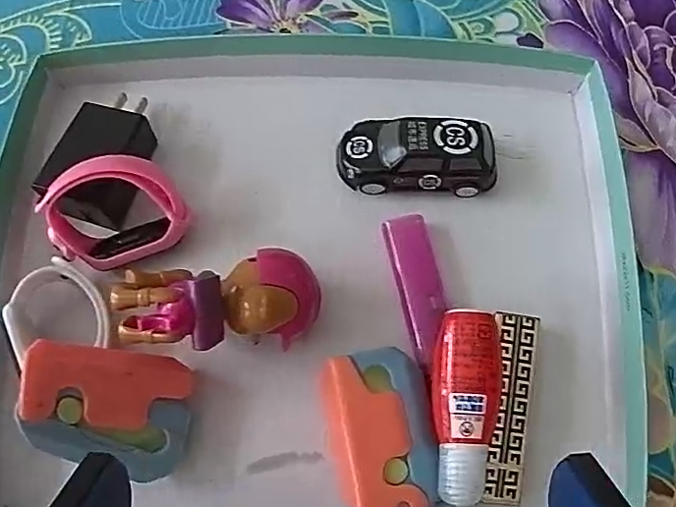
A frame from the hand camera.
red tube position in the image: <464, 391>
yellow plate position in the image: no yellow plate in this image
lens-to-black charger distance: 10.0 inches
